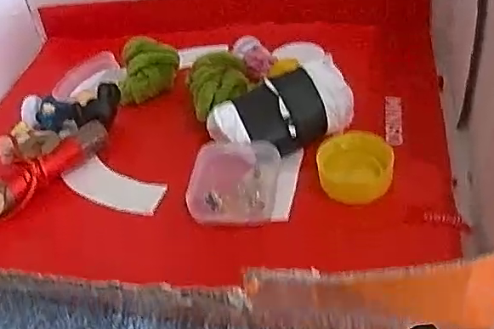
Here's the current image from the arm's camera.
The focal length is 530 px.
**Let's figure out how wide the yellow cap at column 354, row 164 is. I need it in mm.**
30 mm

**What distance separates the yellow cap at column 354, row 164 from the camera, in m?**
0.200 m

